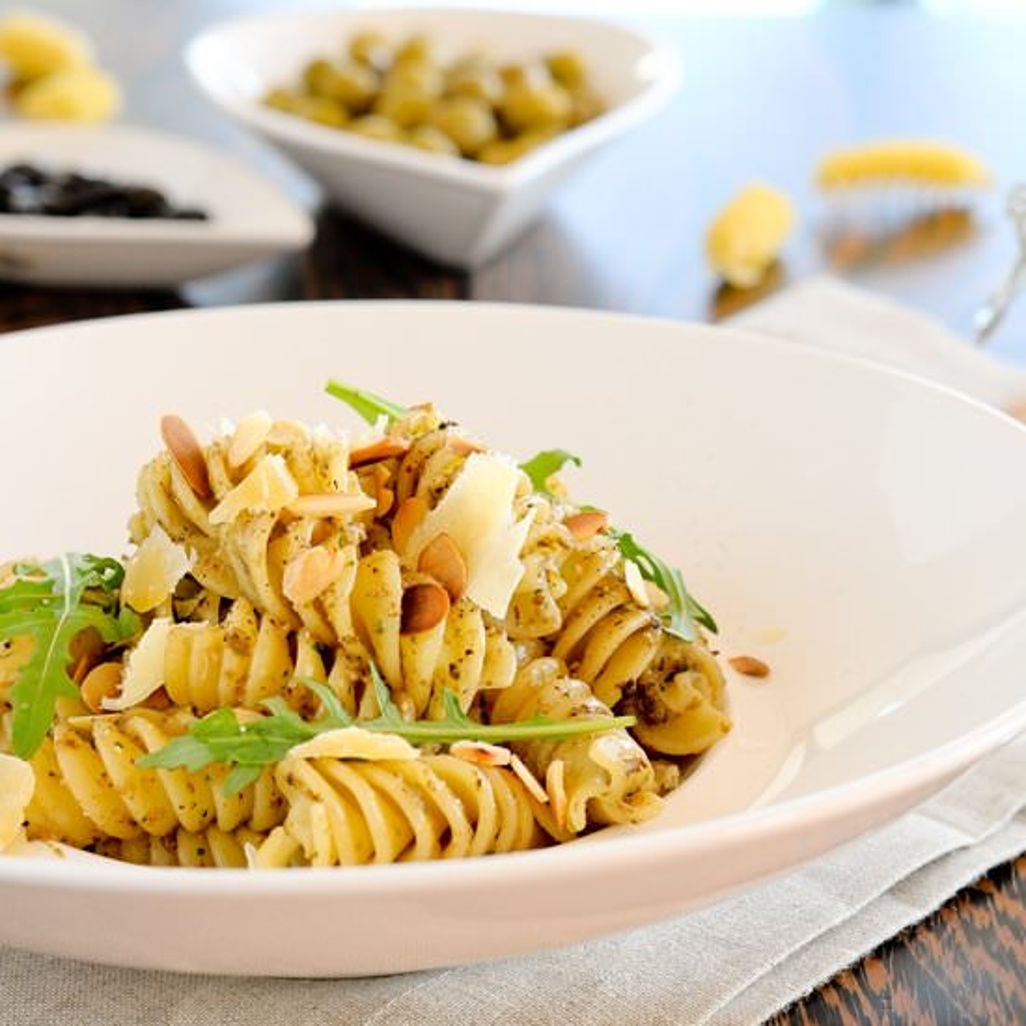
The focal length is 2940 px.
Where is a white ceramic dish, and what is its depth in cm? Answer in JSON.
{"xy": [407, 174], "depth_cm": 82.8}
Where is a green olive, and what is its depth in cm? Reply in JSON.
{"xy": [342, 83], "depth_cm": 94.9}
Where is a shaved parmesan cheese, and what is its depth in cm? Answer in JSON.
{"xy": [482, 528], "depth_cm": 49.5}
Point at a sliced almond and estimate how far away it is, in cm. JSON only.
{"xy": [331, 504], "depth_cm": 49.1}
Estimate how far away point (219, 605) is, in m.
0.511
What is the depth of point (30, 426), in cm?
59.5
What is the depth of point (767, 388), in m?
0.604
